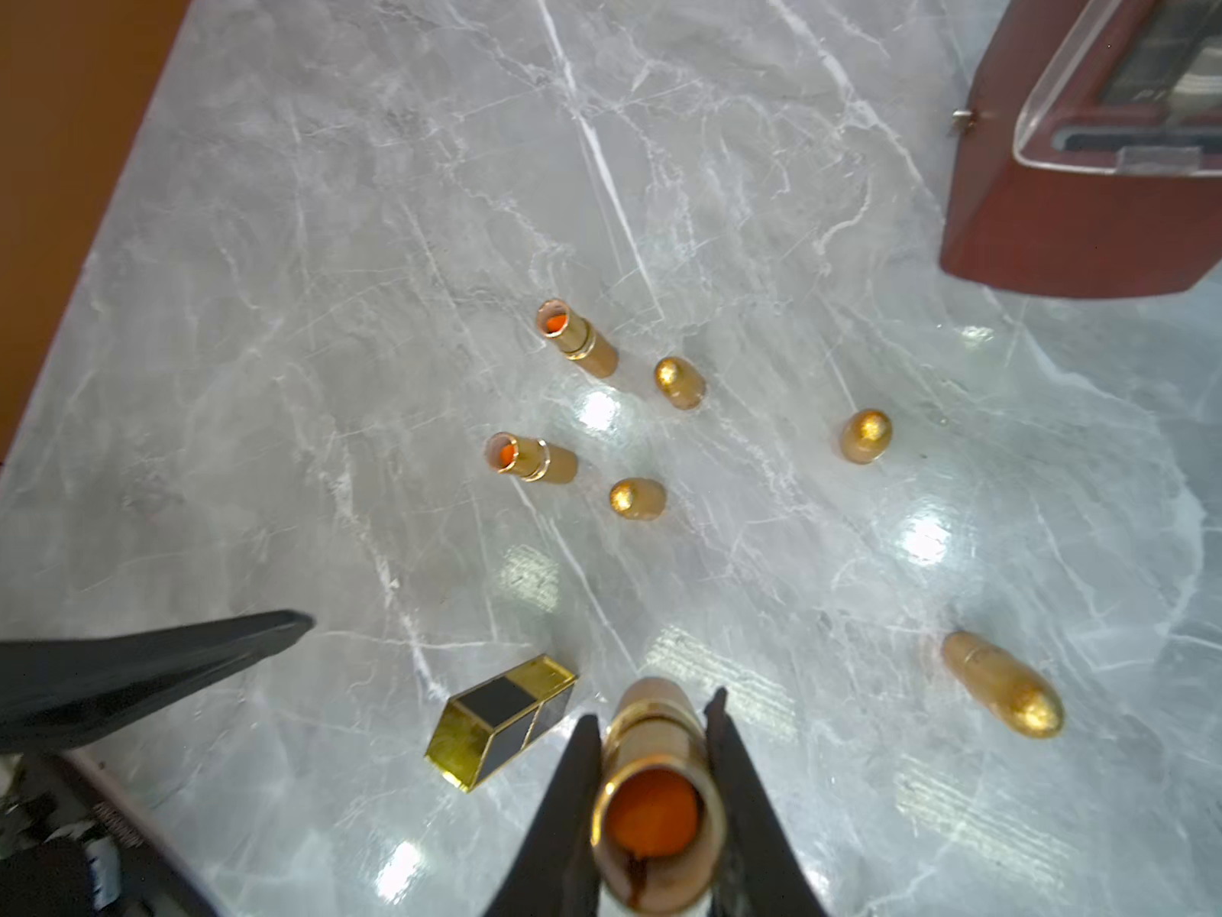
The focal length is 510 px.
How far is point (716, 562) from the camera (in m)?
0.24
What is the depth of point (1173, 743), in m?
0.19
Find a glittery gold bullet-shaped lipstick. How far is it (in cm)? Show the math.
Pixel: (1015, 692)
Edges: (985, 705), (1021, 662)
Size in pixels = sqrt((1021 - 985)**2 + (705 - 662)**2) = 56 px
Physical size ~ 1.6 cm
Distance from the camera = focal length * physical size / size in pixels = 510 * 1.6 / 56 = 14.6 cm
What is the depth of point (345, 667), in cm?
29.5
